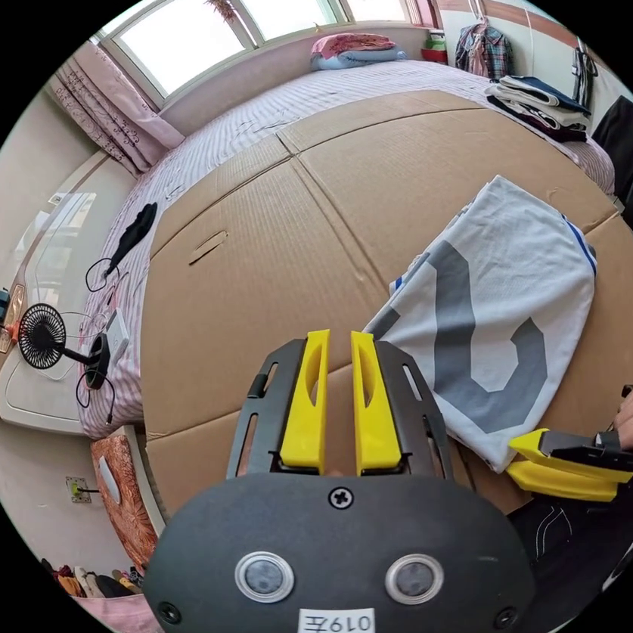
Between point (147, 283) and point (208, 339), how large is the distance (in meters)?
0.419

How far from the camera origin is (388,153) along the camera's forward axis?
1.299ft

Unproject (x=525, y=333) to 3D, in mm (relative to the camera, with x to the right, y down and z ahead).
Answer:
(251, 14, 179)

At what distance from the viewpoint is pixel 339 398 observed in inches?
10.12

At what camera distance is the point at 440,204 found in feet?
0.984

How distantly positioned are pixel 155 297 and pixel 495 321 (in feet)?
2.407

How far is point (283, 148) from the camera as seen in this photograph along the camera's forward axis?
1.835 feet

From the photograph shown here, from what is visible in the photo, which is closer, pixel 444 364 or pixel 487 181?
pixel 444 364

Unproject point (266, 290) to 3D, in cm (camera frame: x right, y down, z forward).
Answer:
(-8.4, -4.5, 35.4)

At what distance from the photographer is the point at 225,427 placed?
0.293 meters

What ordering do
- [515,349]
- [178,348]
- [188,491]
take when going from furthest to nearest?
[178,348]
[188,491]
[515,349]

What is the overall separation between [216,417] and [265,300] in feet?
0.685

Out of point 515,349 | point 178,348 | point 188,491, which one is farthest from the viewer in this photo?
point 178,348

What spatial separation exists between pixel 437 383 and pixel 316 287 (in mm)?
213

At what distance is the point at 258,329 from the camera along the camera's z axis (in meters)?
0.331

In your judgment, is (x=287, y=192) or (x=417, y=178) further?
(x=287, y=192)

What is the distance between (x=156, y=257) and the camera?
59.5 cm

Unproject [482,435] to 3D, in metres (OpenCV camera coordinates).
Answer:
(0.186, 0.132, 0.169)

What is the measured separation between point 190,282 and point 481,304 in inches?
21.68

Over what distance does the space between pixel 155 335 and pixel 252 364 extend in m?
0.330

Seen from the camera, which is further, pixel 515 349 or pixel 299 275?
pixel 299 275

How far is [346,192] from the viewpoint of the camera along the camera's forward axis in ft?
1.241

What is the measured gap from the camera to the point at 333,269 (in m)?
0.321
